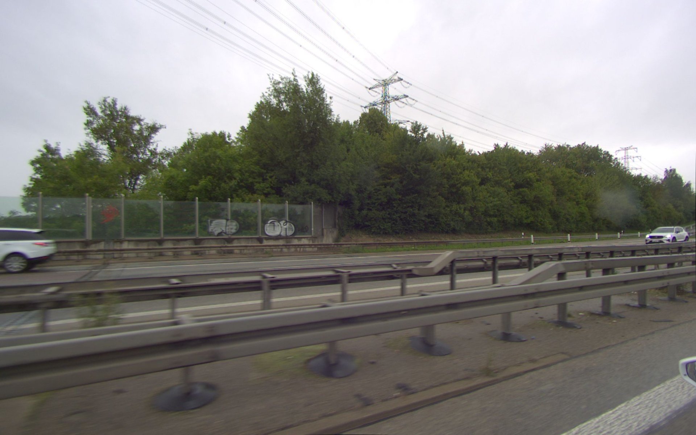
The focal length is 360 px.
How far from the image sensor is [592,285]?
5406 millimetres

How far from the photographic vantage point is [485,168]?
45.3 m

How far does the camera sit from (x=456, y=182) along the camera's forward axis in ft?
134

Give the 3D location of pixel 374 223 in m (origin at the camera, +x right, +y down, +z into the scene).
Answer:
(2.22, 0.28, 33.71)

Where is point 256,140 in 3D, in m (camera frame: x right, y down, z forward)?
(-7.65, -6.20, 29.02)

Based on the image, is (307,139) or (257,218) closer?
(257,218)

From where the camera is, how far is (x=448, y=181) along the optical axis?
40641 mm

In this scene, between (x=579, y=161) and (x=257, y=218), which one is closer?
(x=257, y=218)

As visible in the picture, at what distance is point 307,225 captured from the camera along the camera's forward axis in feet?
88.7

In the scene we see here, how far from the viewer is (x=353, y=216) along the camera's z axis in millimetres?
33198

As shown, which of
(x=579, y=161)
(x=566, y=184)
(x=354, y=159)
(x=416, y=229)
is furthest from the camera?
(x=579, y=161)

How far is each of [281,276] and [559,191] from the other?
6897 centimetres

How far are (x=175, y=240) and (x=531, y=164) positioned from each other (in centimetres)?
4810

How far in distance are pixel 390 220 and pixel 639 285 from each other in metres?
27.6

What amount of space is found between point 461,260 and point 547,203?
54.0m

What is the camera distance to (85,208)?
23.4 meters

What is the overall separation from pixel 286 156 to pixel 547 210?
144ft

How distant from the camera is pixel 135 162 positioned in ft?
118

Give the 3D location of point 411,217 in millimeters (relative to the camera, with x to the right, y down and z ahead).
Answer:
(6049, -267, 35542)

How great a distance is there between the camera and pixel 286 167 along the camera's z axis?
1152 inches

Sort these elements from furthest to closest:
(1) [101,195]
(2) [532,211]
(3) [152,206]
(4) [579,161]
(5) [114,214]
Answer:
(4) [579,161], (2) [532,211], (3) [152,206], (1) [101,195], (5) [114,214]

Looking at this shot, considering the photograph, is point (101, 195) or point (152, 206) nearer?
point (101, 195)

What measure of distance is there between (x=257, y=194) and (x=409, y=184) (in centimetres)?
1511
